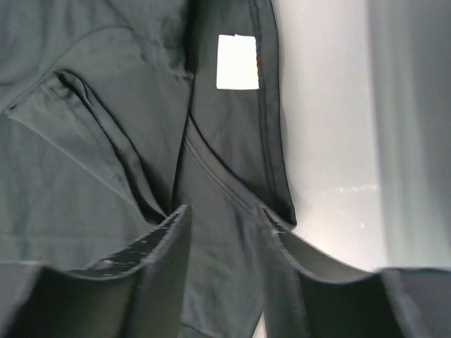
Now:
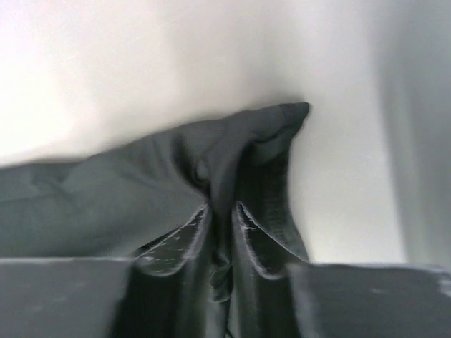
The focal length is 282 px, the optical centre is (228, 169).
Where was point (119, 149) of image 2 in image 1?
out of view
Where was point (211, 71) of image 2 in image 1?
out of view
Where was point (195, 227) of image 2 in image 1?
on the gripper
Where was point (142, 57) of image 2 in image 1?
out of view
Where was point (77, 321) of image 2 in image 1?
on the gripper
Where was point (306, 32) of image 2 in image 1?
out of view
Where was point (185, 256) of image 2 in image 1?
on the gripper
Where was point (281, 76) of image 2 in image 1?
out of view
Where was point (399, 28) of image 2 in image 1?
out of view
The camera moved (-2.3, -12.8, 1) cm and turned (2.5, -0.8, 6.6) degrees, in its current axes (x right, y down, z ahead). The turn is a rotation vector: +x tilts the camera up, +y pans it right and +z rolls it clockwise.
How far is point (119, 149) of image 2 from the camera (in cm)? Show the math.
Same point in image 1: out of view, so can't triangulate
Depth ≈ 17.4 cm
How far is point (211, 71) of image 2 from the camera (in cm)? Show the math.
Same point in image 1: out of view, so can't triangulate
Depth ≈ 14.8 cm
